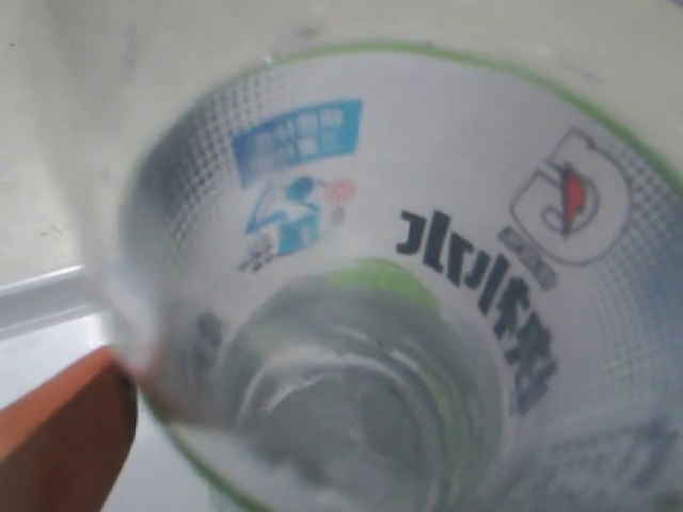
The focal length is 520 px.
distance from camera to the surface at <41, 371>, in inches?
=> 7.3 in
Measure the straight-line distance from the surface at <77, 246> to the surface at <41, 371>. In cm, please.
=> 5.8 cm
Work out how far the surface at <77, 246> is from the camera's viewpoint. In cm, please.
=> 22.5 cm
